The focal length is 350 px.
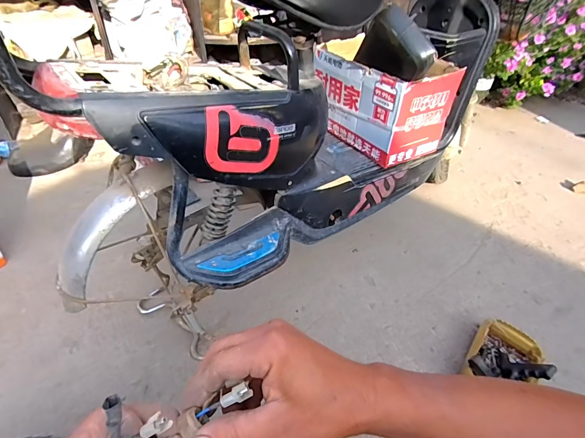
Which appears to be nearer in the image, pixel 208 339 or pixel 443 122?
pixel 208 339

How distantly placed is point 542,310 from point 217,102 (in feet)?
3.144

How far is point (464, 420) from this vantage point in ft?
0.816

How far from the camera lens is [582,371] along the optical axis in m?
0.793

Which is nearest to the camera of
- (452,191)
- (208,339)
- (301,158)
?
(301,158)

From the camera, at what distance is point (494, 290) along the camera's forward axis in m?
0.965

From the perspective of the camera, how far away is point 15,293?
0.873m

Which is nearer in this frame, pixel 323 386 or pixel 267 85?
pixel 323 386

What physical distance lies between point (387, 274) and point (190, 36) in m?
1.177

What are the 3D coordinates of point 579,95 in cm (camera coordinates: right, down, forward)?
(129.4, -55.8, 158.0)

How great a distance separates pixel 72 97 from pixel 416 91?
24.25 inches

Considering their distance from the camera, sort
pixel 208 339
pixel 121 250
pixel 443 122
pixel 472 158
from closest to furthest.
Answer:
1. pixel 208 339
2. pixel 443 122
3. pixel 121 250
4. pixel 472 158

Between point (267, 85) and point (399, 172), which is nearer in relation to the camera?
point (267, 85)

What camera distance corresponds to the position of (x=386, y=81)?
0.735 m

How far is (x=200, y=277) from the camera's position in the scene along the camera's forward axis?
554 mm

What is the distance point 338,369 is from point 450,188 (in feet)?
3.821

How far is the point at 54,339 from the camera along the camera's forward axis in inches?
31.38

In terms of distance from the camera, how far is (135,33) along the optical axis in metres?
1.242

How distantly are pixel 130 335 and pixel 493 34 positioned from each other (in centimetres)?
110.4

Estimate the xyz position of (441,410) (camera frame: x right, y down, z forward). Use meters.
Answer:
(0.107, 0.138, 0.251)

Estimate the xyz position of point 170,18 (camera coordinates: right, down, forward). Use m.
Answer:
(-0.456, -0.751, 1.313)

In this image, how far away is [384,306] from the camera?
3.069 ft

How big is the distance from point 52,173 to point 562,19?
2.052 meters
